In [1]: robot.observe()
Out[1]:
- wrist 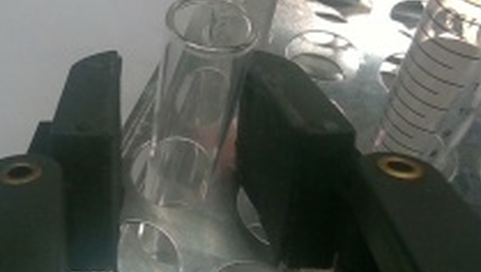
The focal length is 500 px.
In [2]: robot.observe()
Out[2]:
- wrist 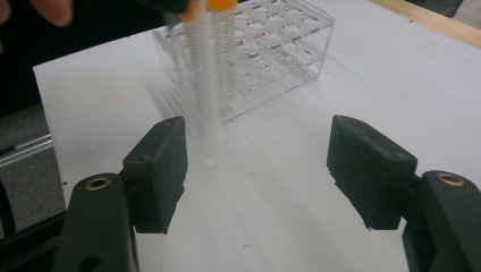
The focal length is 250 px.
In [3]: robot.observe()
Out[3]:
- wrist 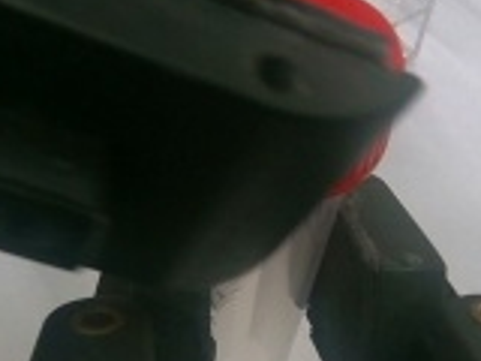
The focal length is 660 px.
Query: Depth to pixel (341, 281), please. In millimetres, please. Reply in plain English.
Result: Pixel (341, 281) sits about 99 mm away.
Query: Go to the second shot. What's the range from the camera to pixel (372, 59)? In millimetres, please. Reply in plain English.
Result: It's roughly 312 mm from the lens.
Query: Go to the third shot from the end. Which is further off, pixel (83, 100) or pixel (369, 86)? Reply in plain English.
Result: Pixel (369, 86) is more distant.
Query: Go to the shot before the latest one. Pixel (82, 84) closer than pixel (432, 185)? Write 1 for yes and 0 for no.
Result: 0
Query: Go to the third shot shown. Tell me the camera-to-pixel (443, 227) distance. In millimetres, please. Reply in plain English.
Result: Close to 236 mm.
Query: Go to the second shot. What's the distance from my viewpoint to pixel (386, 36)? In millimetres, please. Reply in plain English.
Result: That's 343 mm.
